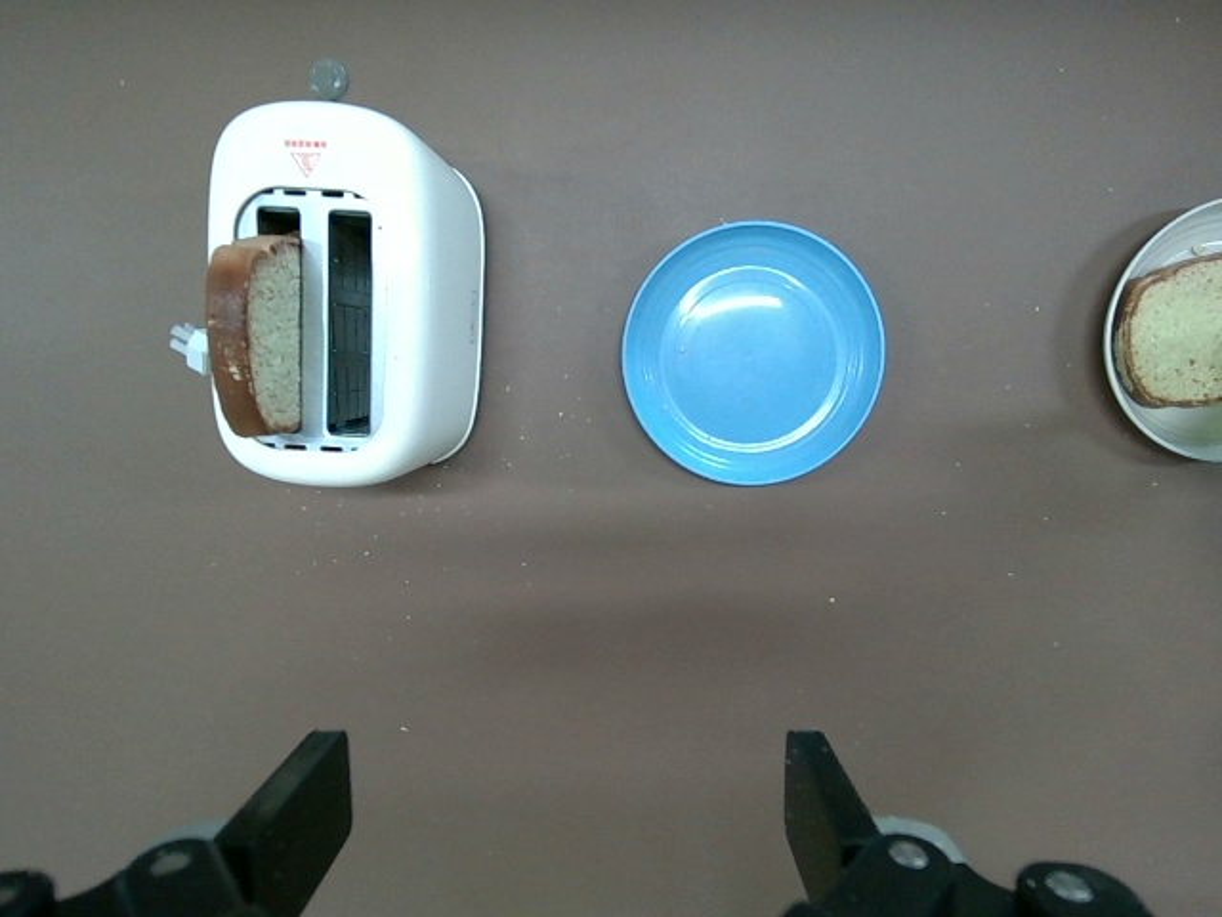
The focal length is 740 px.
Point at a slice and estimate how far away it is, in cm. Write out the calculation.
Position in the image: (252, 272)
Edge pixels: (253, 237), (253, 434)
Size in pixels = 434 - 237 = 197 px
Physical size: about 10.1 cm
Depth = focal length * physical size / size in pixels = 740 * 10.1 / 197 = 37.9 cm
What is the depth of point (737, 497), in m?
0.603
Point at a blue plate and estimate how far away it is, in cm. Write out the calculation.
Position in the image: (753, 335)
Edge pixels: (754, 222), (754, 484)
Size in pixels = 484 - 222 = 262 px
Physical size: about 19.8 cm
Depth = focal length * physical size / size in pixels = 740 * 19.8 / 262 = 55.9 cm
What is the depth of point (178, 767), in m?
0.647
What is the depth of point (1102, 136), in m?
0.556
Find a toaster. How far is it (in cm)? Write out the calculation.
Position in the image: (388, 220)
Edge pixels: (346, 104), (346, 486)
Size in pixels = 486 - 104 = 382 px
Physical size: about 21.9 cm
Depth = focal length * physical size / size in pixels = 740 * 21.9 / 382 = 42.4 cm
